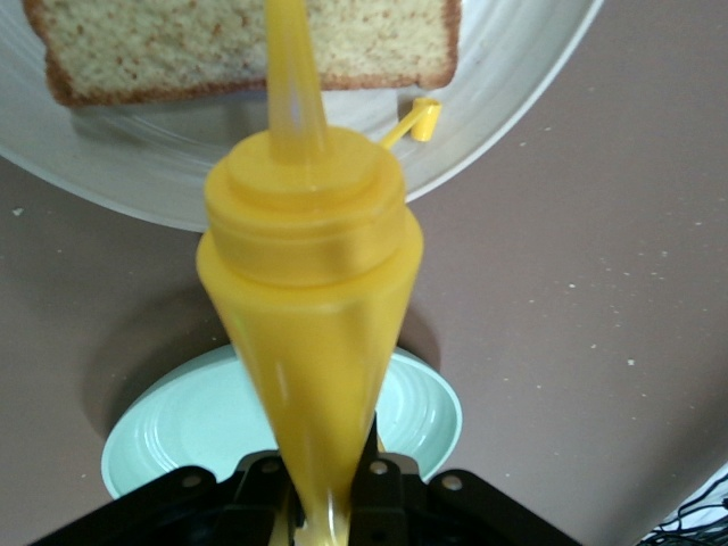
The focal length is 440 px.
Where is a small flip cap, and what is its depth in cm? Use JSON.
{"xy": [424, 118], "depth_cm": 15.1}
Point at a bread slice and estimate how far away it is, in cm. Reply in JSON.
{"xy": [375, 41], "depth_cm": 12.8}
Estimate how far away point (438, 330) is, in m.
0.249
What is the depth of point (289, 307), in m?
0.072
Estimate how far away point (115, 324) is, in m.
0.198
